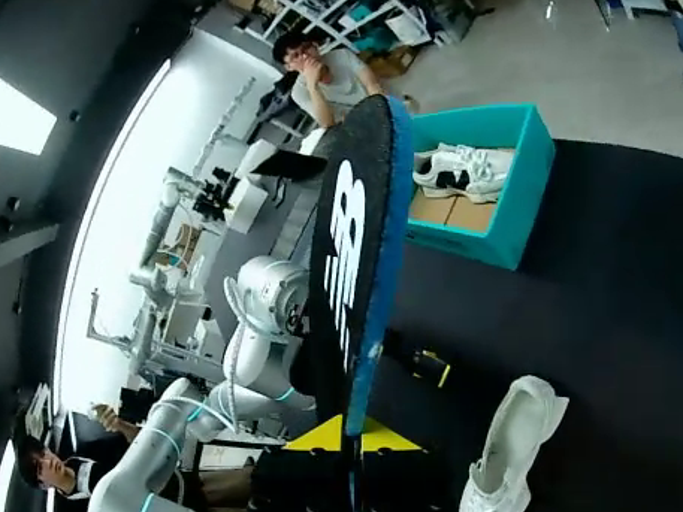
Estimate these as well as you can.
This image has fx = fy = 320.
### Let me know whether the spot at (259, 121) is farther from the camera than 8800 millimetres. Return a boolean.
False

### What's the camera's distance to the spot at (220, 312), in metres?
1.822 metres

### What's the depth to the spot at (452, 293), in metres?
0.611 metres

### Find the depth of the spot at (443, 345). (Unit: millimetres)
574 millimetres

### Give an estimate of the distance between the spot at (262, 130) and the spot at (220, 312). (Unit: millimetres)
3231 millimetres

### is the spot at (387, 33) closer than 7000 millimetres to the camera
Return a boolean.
True

